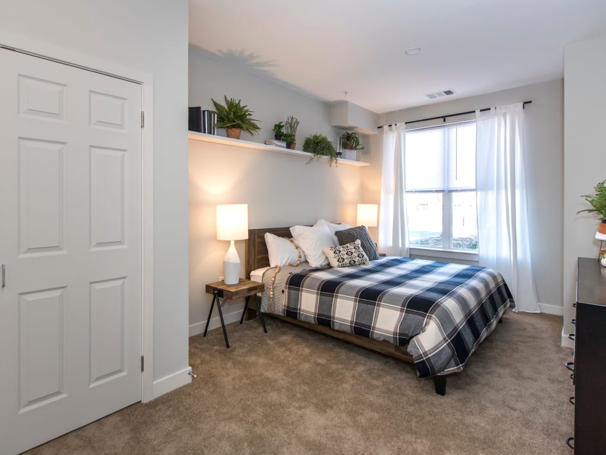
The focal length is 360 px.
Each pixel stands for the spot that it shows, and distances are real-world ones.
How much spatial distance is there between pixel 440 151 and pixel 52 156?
4676 mm

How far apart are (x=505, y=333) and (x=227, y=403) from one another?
2.82 metres

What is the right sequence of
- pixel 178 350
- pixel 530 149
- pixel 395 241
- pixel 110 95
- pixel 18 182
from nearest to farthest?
1. pixel 18 182
2. pixel 110 95
3. pixel 178 350
4. pixel 530 149
5. pixel 395 241

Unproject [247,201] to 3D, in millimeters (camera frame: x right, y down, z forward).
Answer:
(-621, -291, 3908)

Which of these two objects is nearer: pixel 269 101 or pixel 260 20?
pixel 260 20

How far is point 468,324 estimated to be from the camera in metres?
2.69

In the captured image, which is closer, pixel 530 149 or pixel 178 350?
pixel 178 350

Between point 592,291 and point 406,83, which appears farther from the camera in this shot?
point 406,83

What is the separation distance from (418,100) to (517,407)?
3.81 meters

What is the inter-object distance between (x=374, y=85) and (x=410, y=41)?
1.09 metres

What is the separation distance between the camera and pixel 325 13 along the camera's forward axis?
269cm

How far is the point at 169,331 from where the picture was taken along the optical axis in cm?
231

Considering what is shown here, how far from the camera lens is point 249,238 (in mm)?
3868

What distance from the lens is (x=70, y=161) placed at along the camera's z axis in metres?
1.82

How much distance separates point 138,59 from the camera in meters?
2.09

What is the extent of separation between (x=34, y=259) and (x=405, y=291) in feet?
8.10

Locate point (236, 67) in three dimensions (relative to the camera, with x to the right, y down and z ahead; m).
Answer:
(-0.70, -1.68, 3.70)

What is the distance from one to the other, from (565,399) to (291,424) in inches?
70.2

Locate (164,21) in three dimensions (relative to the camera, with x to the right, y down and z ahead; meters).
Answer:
(-0.89, -1.31, 2.22)

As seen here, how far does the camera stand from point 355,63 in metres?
3.62

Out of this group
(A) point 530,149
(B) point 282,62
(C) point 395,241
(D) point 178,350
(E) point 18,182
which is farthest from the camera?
(C) point 395,241

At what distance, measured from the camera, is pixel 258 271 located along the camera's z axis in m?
3.74

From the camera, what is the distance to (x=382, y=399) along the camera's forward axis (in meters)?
2.33
